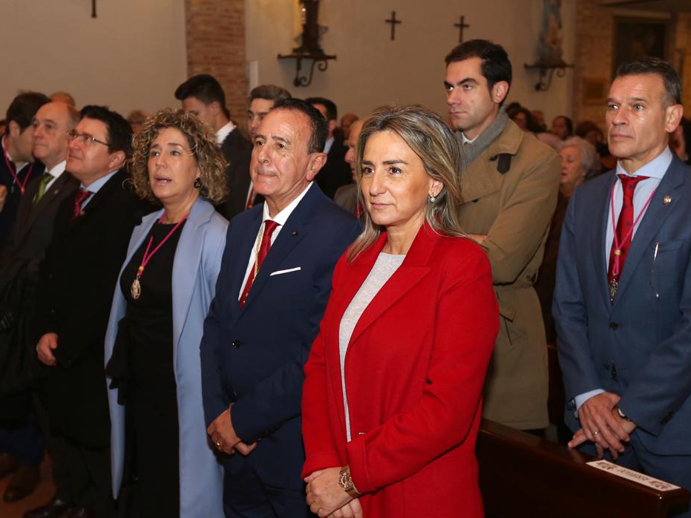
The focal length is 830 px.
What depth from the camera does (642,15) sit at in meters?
13.4

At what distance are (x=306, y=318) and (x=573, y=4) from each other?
11672 millimetres

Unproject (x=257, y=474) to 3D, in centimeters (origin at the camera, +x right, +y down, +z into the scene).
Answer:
(-26, 65, 247)

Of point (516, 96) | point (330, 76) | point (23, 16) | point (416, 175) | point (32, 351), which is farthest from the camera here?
point (516, 96)

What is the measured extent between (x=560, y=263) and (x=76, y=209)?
1.99 metres

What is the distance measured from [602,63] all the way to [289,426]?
1188cm

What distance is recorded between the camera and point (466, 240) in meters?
1.92

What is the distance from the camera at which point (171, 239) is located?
2.92 m

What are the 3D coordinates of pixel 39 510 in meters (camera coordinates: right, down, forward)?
(-1.37, 1.13, 3.69)

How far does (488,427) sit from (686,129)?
2845mm

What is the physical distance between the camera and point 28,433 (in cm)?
409

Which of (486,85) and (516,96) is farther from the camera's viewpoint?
(516,96)

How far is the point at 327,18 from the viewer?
10.4 metres

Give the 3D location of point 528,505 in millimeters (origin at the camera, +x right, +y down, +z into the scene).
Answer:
(494, 666, 2251)

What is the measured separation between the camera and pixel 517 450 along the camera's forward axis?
2.26 metres

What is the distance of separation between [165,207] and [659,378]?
5.75 ft

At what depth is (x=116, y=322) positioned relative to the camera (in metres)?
3.01

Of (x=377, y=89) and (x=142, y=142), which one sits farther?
(x=377, y=89)

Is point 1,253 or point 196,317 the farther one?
point 1,253

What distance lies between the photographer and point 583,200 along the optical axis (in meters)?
2.56

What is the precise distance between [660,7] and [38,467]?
1225cm

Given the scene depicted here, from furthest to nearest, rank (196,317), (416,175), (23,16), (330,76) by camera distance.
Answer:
(330,76), (23,16), (196,317), (416,175)

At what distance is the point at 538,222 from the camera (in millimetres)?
2710
